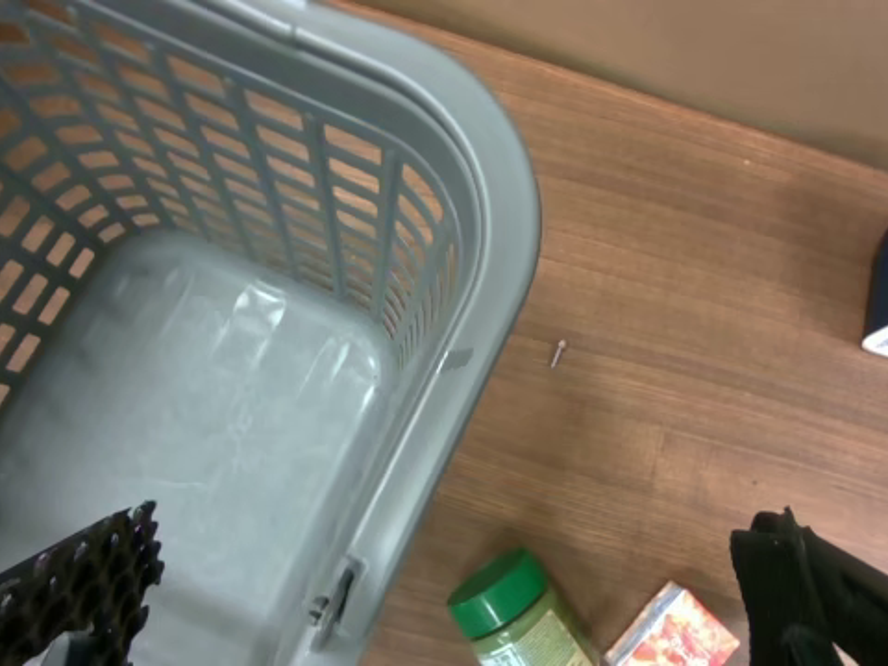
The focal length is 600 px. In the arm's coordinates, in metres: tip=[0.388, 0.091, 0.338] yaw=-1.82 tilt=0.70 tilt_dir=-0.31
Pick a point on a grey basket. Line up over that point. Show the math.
Grey basket: pixel (80, 128)
Going straight down, the gripper lands at: (427, 521)
Error right in the image ≈ -0.193 m
Error up in the image ≈ 0.198 m
Image right, in the arm's axes = (cos(yaw), sin(yaw)) = (cos(-1.82), sin(-1.82)) = (-0.247, -0.969)
Image up, in the arm's axes = (-sin(yaw), cos(yaw)) = (0.969, -0.247)
Move = error right * image right + error up * image up = -0.193 * (-0.247, -0.969) + 0.198 * (0.969, -0.247) = (0.240, 0.138) m
Target = tip + move = (0.388, 0.091) + (0.240, 0.138) = (0.628, 0.229) m
Length of the move = sqrt(0.240^2 + 0.138^2) = 0.277 m
Already lined up (within 0.02 m)? 0.277 >= 0.02, so no
